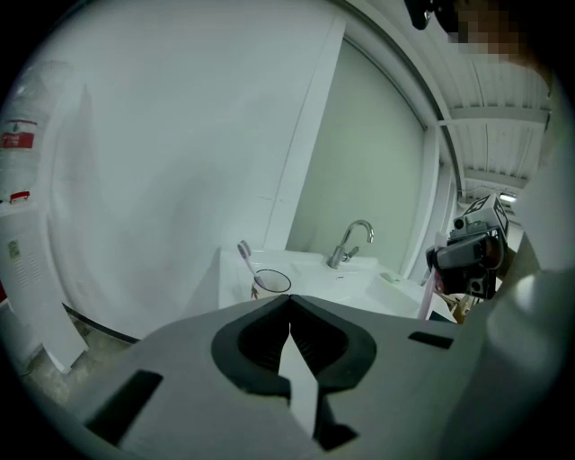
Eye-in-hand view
<question>Report the depth value at the cup at (271,281). Answer in a sentence. It may not be in the frame, in which case answer "unknown".</question>
<answer>It's about 28.0 cm away.</answer>
<question>For the spot at (270,119) and the spot at (397,168), whose distance to the camera is larger? Tell me briefly.</question>
<answer>Farther: the spot at (397,168)</answer>
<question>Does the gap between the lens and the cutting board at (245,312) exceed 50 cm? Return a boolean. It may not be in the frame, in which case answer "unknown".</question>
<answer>unknown</answer>
